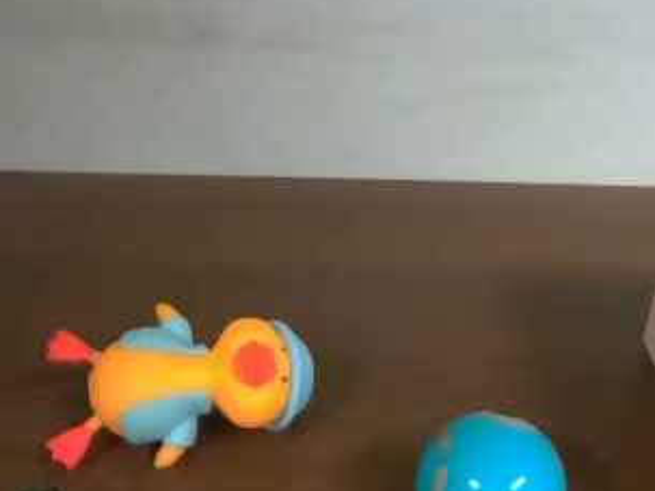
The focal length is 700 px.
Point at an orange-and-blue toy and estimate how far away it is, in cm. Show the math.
Position in the image: (161, 377)
Opposite edges: (89, 386), (312, 386)
Size in the image = 312 - 89 = 223 px
True size ≈ 10.0 cm
Depth = focal length × true size / size in the image = 700 × 10.0 / 223 = 31.4 cm
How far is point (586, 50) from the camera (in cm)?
57.0
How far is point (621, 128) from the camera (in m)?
0.604
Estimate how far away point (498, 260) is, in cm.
50.5
